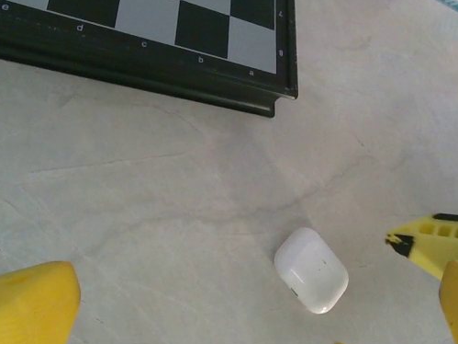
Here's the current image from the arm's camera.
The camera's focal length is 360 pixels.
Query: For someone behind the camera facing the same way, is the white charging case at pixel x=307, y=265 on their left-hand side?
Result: no
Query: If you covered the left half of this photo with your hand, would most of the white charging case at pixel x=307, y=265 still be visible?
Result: yes
